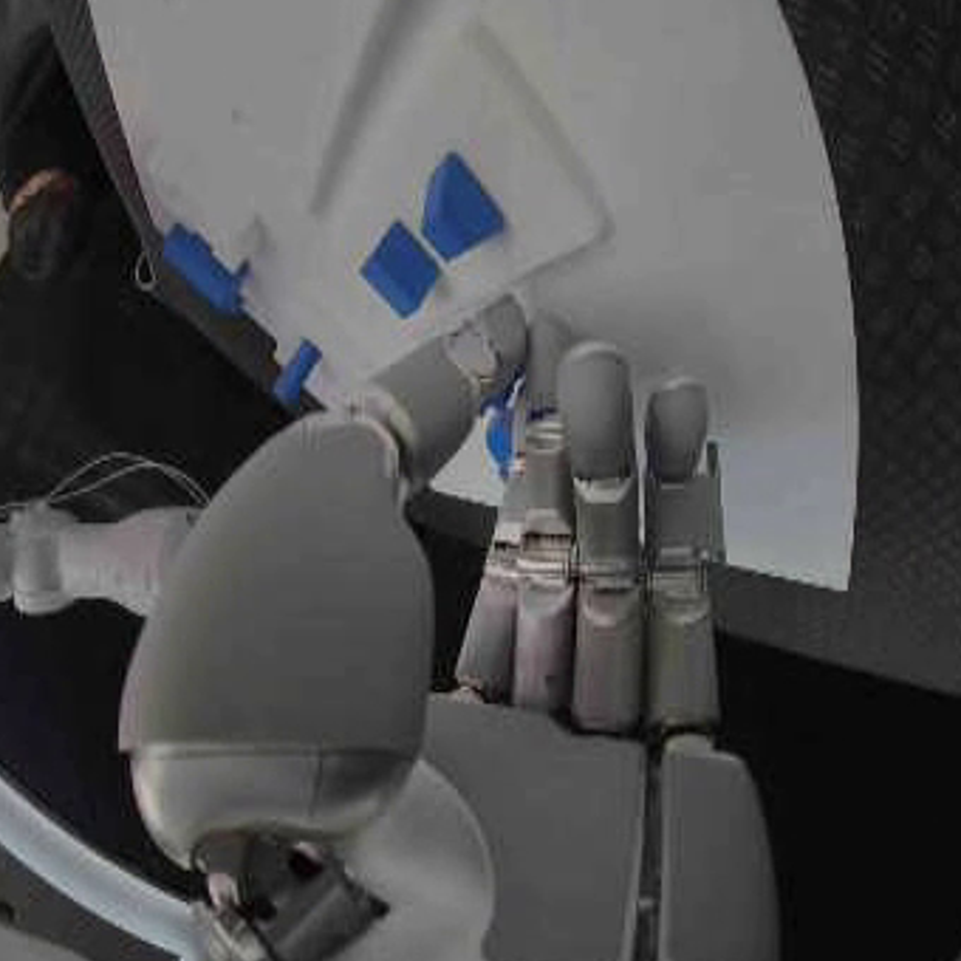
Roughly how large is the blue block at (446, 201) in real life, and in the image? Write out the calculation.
True size ≈ 1.7 cm
Opposite edges: (430, 179), (476, 241)
Size in pixels = √((476 − 430)² + (241 − 179)²) = 77 px
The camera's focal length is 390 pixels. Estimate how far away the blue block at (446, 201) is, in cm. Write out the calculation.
Depth = focal length × true size / size in pixels = 390 × 1.7 / 77 = 8.6 cm
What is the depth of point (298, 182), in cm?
12.7
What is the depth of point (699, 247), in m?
0.074
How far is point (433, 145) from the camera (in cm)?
8.7
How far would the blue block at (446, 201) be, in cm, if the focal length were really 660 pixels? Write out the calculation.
Depth = focal length × true size / size in pixels = 660 × 1.7 / 77 = 14.6 cm
